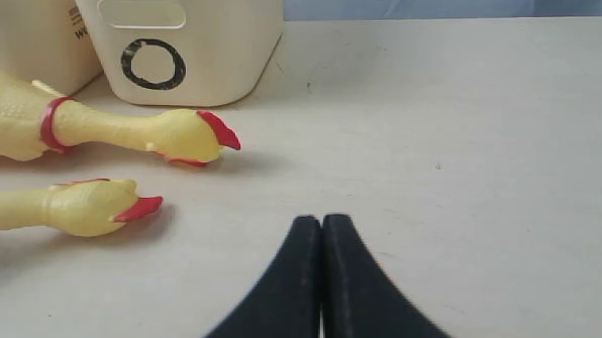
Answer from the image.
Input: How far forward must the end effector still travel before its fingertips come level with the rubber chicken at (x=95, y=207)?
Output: About 202 mm
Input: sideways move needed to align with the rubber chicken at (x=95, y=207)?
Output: Left 153 mm
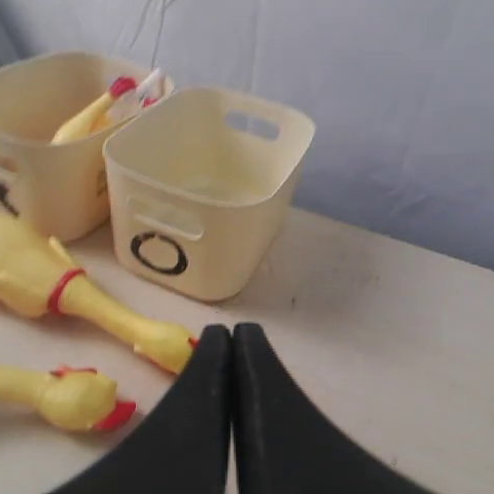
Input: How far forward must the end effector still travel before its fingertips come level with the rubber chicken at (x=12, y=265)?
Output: About 321 mm
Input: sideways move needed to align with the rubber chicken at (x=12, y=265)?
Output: Left 195 mm
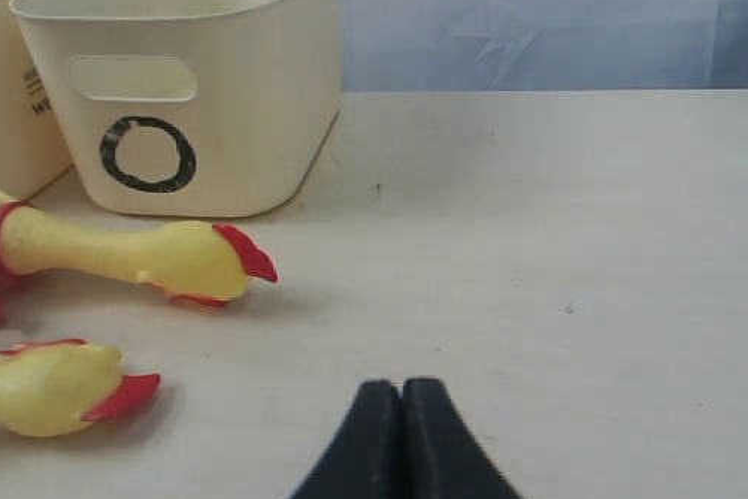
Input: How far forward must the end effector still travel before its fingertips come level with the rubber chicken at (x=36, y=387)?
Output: About 196 mm
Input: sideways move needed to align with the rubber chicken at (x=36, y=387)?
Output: Left 165 mm
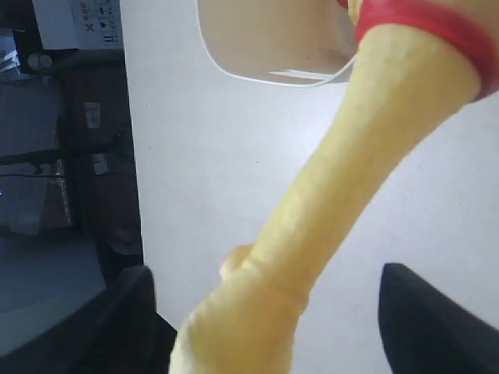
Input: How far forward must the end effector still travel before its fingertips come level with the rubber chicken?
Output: About 38 mm
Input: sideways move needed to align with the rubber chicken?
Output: Right 54 mm
